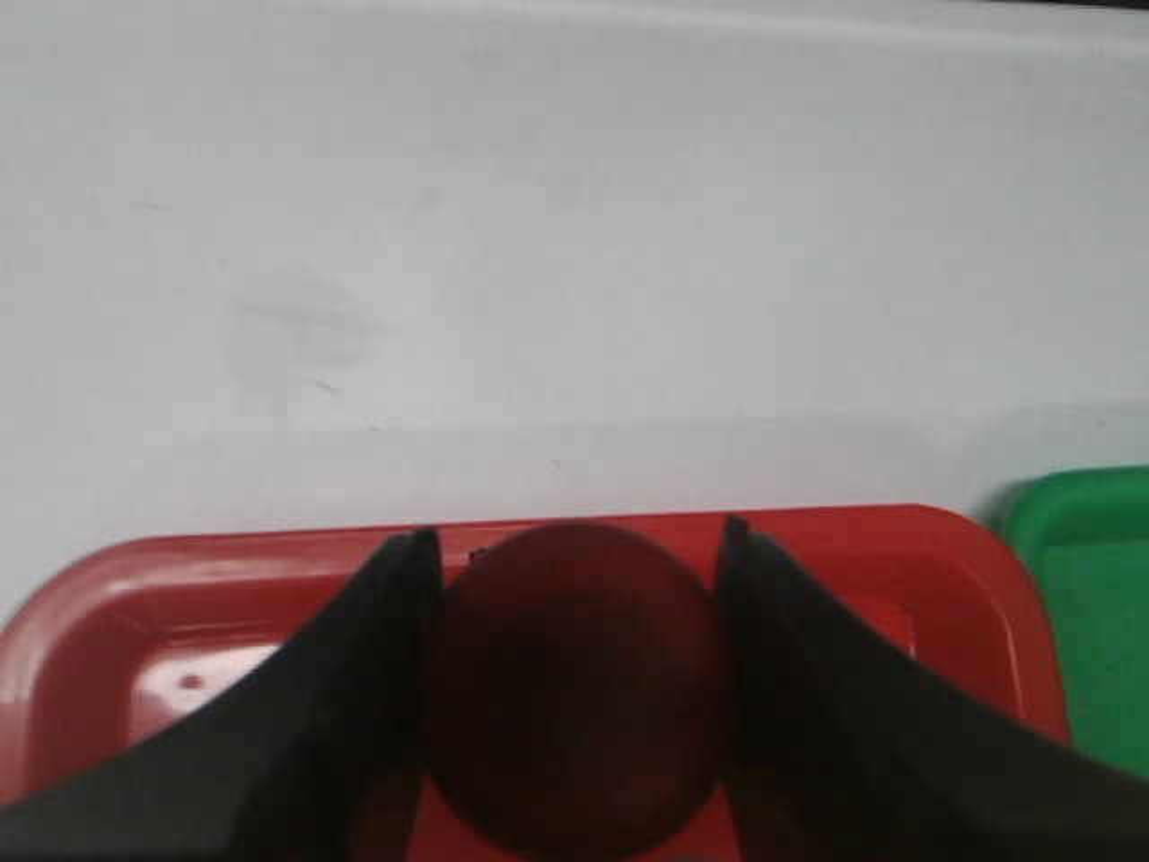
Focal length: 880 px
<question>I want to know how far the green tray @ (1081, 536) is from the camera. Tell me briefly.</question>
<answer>The camera sees the green tray @ (1081, 536) at a depth of 27.7 cm.</answer>
